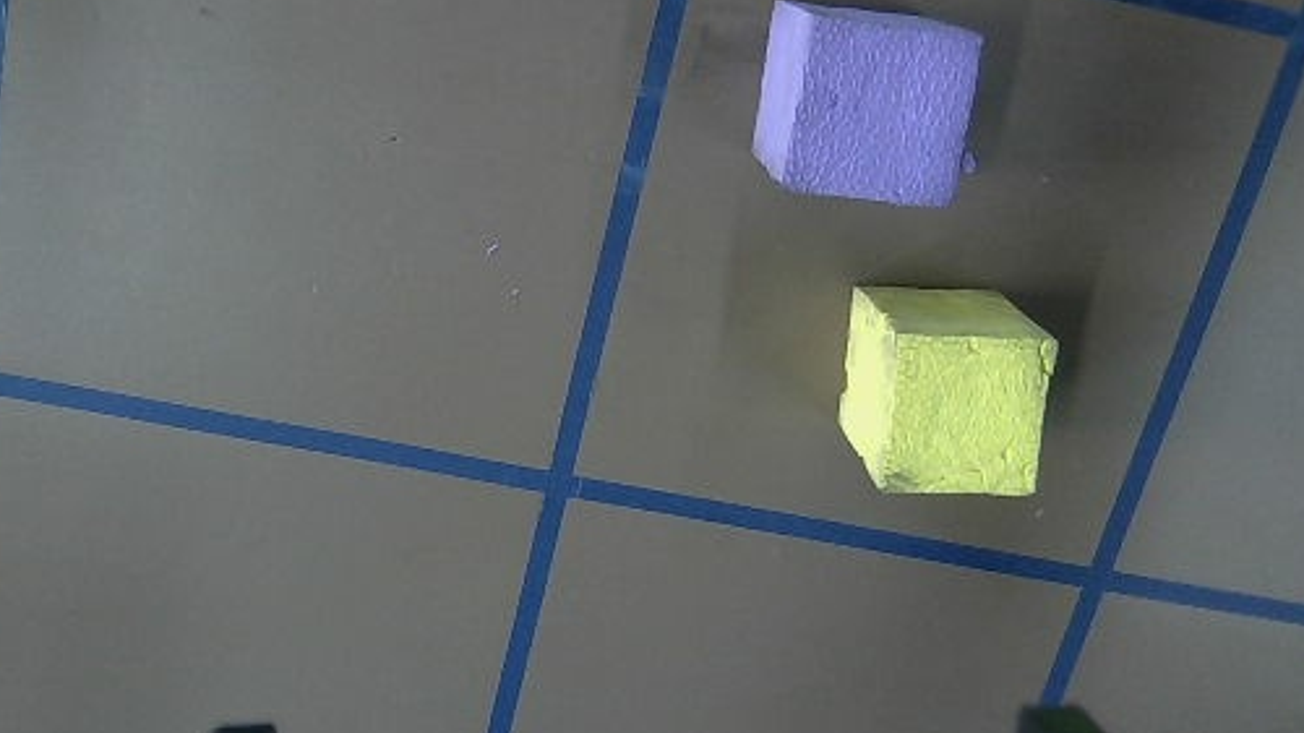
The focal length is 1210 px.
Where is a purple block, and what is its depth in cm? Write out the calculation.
Location: (864, 110)
Edge pixels: (853, 197), (878, 14)
Span in the image = sqrt((878 - 853)^2 + (197 - 14)^2) = 185 px
True span: about 6.0 cm
Depth = focal length * true span / span in the image = 1210 * 6.0 / 185 = 39.2 cm
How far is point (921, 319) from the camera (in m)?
0.43
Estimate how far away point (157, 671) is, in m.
0.53
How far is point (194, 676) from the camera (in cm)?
52.6
